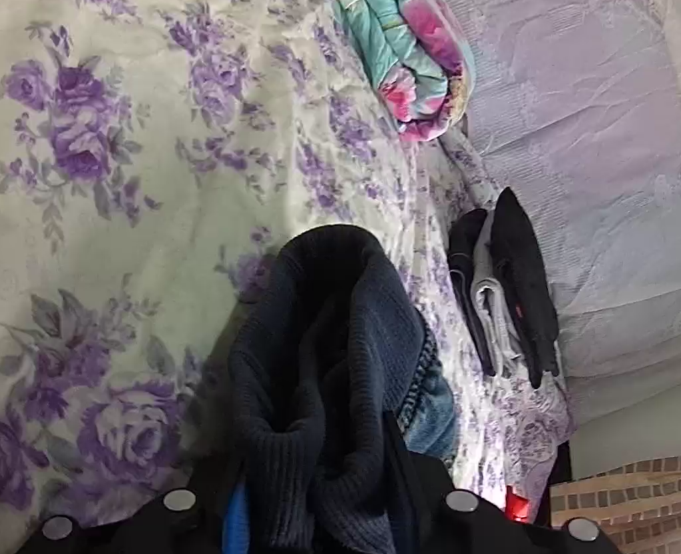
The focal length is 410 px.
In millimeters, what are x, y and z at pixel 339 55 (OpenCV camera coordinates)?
(2, -204, 337)

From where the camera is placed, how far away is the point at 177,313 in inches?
4.36

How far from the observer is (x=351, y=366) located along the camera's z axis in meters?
0.105

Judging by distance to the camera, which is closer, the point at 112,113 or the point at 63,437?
the point at 63,437

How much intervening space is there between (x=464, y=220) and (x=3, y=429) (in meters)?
0.715

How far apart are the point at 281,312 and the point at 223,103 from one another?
3.85 inches

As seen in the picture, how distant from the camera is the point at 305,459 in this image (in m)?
0.086

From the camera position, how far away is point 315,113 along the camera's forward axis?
9.92 inches

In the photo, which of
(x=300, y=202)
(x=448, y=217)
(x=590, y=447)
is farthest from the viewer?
(x=590, y=447)

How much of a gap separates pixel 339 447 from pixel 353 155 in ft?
0.766

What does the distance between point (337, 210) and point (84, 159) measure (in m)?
0.163

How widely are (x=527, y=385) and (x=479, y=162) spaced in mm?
513

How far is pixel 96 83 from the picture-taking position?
0.319ft

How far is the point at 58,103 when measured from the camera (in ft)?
0.273

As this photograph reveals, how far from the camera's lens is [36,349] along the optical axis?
67 mm

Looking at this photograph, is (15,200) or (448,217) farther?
(448,217)

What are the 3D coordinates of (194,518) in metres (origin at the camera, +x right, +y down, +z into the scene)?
(-0.028, 0.045, 0.065)

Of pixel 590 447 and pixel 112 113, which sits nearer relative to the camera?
pixel 112 113

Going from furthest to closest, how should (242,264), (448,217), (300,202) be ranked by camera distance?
(448,217)
(300,202)
(242,264)

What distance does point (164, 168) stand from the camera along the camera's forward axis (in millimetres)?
120

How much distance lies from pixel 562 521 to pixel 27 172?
3.731 ft

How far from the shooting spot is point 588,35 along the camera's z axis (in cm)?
61.1

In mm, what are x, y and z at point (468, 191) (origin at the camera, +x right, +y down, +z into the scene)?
(251, -170, 766)
